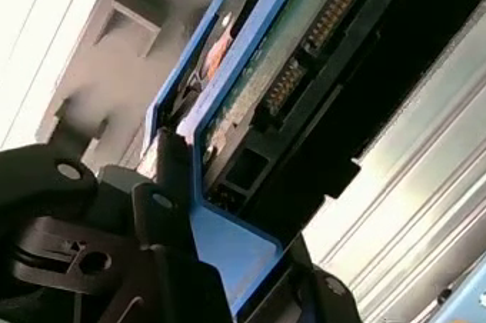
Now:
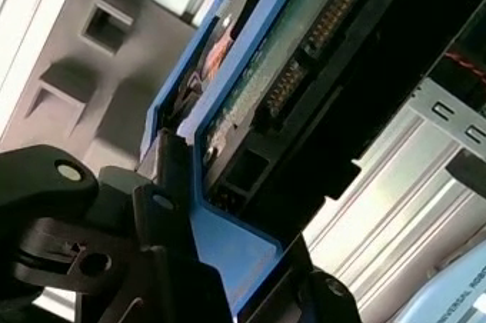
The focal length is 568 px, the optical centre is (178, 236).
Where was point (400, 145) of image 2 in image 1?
[485, 82]
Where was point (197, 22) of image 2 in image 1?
out of view
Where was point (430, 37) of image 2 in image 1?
moved
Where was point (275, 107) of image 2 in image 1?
moved
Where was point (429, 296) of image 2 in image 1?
out of view
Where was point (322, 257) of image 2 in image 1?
[393, 208]
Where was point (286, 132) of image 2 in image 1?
moved
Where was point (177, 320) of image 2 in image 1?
on the gripper
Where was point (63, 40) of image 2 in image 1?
out of view
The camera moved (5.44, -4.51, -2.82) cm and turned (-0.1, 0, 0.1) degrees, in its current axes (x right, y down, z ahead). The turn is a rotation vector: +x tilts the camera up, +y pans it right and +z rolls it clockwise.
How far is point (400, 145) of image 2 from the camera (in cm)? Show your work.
In image 1: (485, 82)
Lens distortion: small
With the camera's turn undone = (485, 82) rotated by (0.1, 0, -0.1) degrees = (485, 80)
Parallax in x = 485 - 400 = 85 px
Pixels from centre = 485 - 178 = 307 px
Depth = (focal length * move right - pixels from centre * move ahead) / parallax = (568 * 5.44 - 307 * (-2.82)) / 85 = (3089.92 - (-865.74)) / 85 = 3955.66 / 85 = 46.5 cm
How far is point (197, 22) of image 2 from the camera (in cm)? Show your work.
In image 1: out of view, so can't triangulate
Estimated depth ~ 41.8 cm
